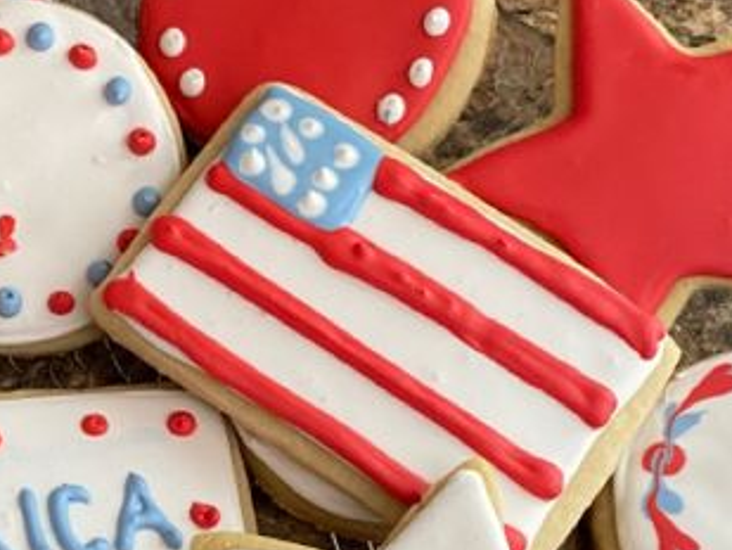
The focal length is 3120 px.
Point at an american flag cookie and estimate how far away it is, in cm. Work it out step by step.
Position in the image: (384, 323)
Opposite edges: (162, 209), (621, 442)
Size in the image = √((621 - 162)² + (442 - 209)²) = 515 px
Physical size ≈ 9.2 cm
Depth = focal length × physical size / size in the image = 3120 × 9.2 / 515 = 55.7 cm
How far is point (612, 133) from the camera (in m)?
0.57
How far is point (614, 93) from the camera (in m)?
0.57
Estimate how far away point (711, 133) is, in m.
0.57
